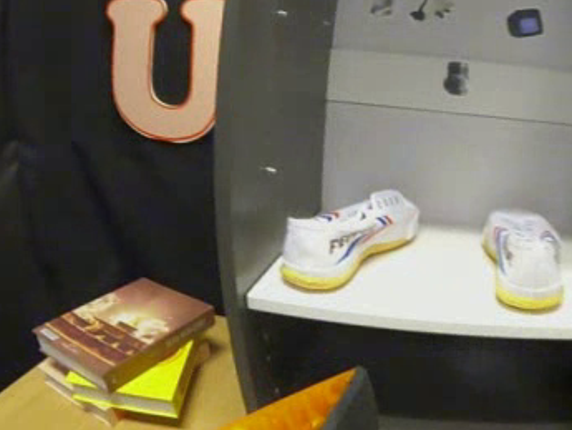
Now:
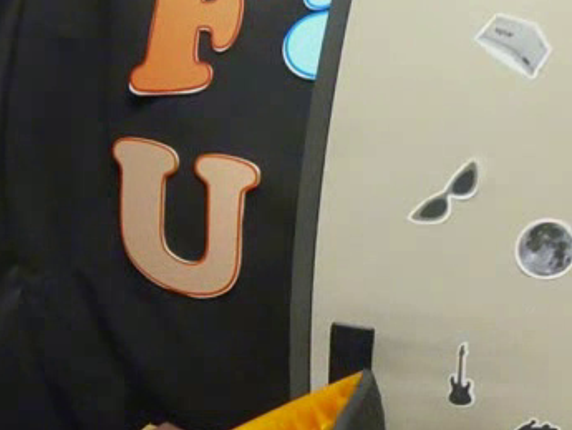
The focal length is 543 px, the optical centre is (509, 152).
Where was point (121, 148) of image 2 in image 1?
[114, 7]
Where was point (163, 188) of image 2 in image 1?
[152, 36]
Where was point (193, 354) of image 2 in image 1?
[169, 197]
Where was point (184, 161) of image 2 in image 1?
[172, 8]
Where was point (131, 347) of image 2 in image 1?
[118, 202]
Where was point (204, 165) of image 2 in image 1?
[191, 7]
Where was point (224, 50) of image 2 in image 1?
out of view
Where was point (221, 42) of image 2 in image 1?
out of view
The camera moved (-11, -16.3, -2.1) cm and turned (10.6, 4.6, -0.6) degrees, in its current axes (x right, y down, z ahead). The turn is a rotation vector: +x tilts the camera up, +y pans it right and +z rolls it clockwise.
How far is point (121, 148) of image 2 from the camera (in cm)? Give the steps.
Match in image 1: (114, 7)
Lens distortion: too large to triangulate
Estimated depth: about 78.0 cm
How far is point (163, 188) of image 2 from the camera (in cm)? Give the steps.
Match in image 1: (152, 36)
Lens distortion: too large to triangulate
Estimated depth: about 78.8 cm
